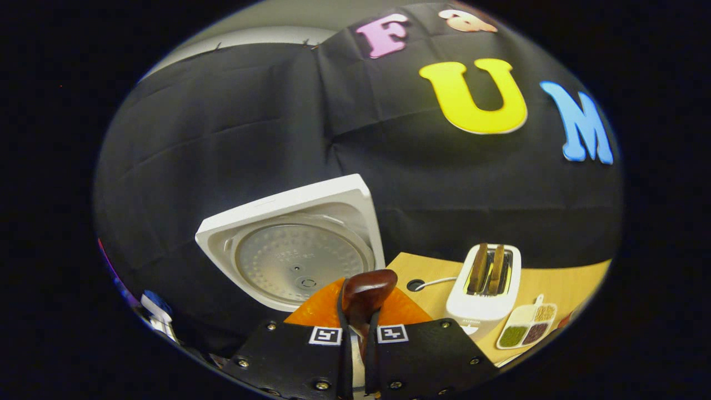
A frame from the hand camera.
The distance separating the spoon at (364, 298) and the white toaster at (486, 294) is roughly 251 mm.
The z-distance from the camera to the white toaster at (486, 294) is 190 mm.
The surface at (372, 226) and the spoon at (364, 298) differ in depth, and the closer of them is the spoon at (364, 298).
